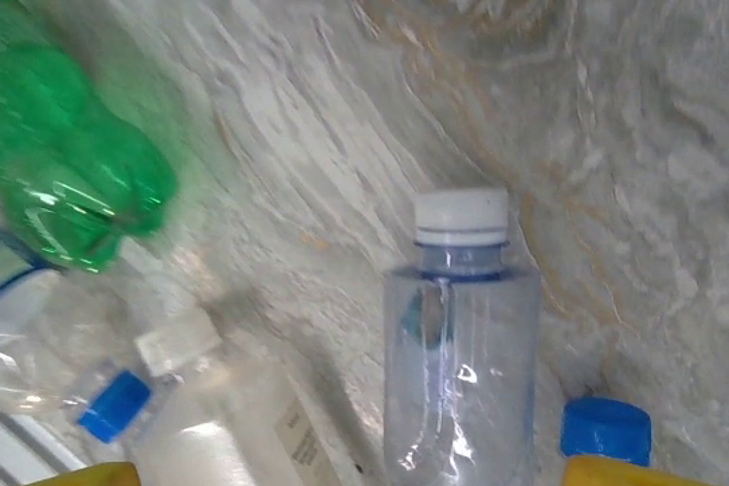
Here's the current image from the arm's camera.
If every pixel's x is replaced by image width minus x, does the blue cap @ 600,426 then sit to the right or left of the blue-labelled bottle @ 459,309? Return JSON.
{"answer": "left"}
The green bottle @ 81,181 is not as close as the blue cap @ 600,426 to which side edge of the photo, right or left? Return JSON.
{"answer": "right"}
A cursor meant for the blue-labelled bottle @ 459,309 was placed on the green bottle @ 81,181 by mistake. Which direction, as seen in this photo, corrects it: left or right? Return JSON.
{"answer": "right"}
